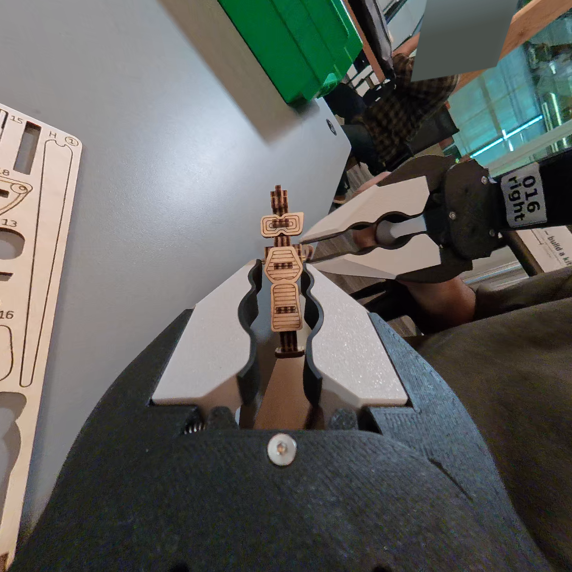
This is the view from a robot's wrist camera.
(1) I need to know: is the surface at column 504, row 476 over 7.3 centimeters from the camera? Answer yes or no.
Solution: yes
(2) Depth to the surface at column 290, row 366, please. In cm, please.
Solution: 17.2
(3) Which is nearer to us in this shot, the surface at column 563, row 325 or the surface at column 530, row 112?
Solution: surface at column 563, row 325
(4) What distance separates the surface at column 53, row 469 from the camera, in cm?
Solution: 7.8
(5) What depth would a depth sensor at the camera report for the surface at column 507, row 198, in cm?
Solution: 18.0
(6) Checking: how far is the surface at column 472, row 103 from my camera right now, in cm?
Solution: 424.3
